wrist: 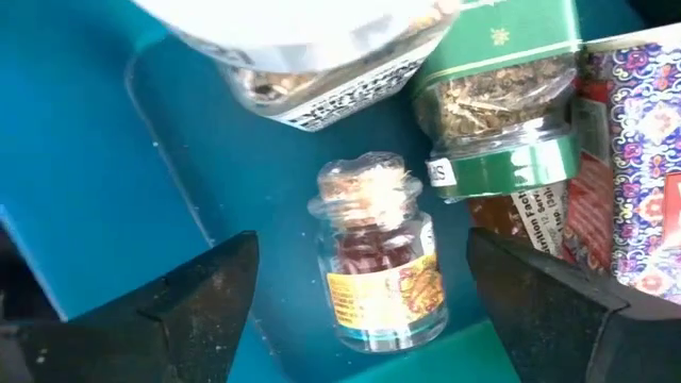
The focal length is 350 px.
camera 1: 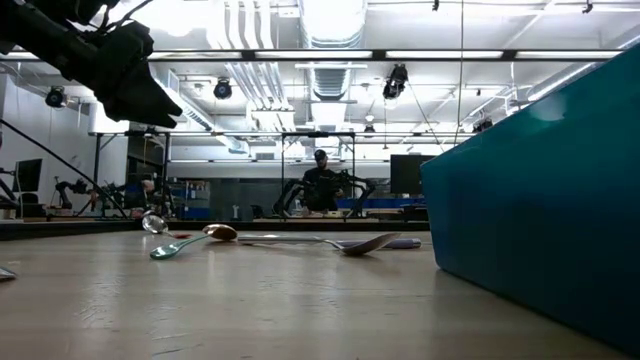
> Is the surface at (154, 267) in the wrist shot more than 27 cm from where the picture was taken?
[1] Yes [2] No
2
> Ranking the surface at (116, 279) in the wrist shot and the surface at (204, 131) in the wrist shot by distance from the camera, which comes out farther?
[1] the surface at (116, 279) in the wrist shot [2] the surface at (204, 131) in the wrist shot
2
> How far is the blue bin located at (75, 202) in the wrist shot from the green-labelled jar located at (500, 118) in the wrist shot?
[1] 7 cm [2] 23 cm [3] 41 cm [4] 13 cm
4
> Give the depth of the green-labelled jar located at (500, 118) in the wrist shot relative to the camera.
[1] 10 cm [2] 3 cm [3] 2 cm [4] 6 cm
1
